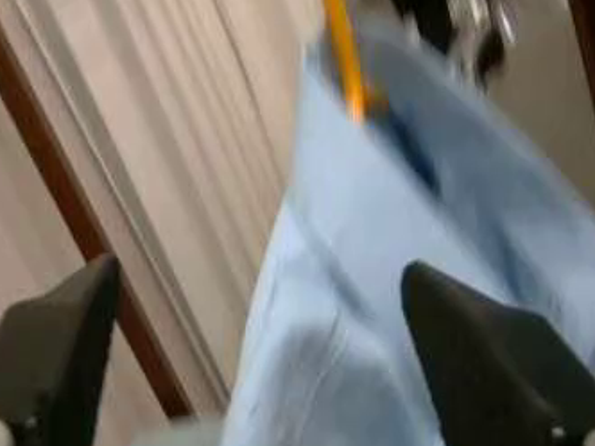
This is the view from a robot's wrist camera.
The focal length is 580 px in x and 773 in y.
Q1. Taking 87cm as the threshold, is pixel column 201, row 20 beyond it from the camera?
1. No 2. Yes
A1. 2. Yes

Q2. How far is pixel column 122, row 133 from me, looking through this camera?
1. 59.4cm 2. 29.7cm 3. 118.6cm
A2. 3. 118.6cm

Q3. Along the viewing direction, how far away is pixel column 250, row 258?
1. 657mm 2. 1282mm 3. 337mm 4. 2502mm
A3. 2. 1282mm

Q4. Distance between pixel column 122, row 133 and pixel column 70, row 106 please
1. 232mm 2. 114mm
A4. 2. 114mm

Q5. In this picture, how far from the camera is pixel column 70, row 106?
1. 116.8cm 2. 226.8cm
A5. 1. 116.8cm

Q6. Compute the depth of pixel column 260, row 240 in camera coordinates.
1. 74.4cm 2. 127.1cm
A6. 2. 127.1cm

